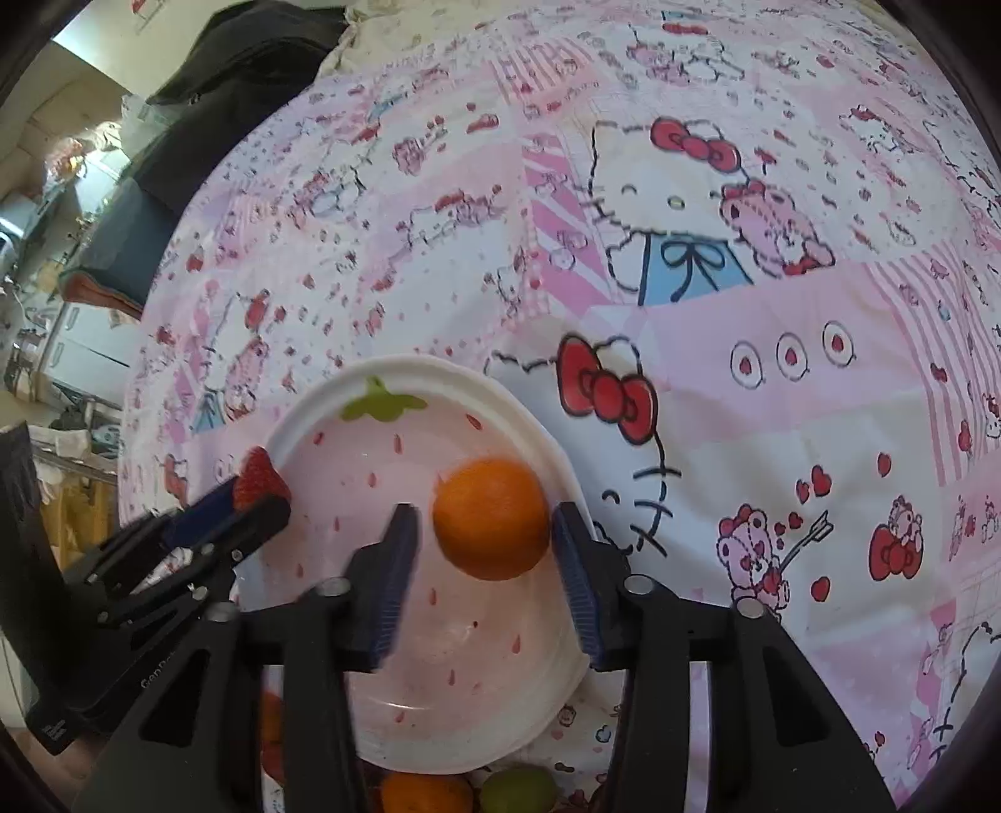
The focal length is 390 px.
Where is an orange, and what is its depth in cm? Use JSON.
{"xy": [492, 512], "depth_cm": 10.1}
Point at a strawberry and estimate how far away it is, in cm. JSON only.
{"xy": [258, 478], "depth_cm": 16.0}
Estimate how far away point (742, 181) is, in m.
0.131
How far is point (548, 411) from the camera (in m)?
0.150
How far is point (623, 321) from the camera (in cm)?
13.8
